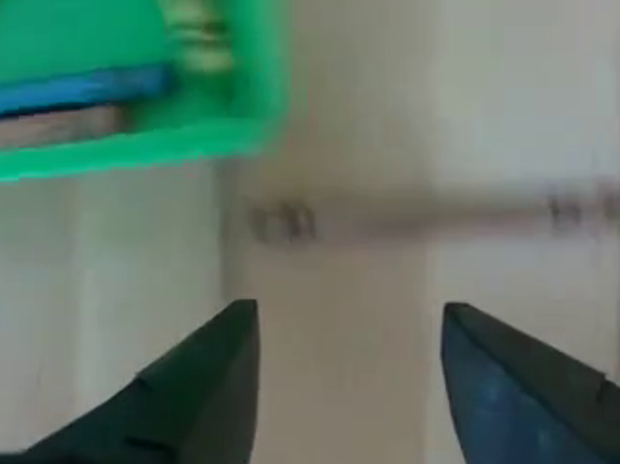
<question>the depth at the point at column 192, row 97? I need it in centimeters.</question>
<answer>15.0 cm.</answer>
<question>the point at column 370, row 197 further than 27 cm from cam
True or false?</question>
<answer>False.</answer>
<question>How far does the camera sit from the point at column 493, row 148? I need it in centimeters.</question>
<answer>14.9 cm.</answer>
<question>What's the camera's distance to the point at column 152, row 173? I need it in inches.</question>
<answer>6.0 in.</answer>
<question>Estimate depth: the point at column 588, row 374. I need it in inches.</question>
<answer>3.1 in.</answer>
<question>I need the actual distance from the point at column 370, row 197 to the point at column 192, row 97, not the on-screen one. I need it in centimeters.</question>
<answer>5.0 cm.</answer>
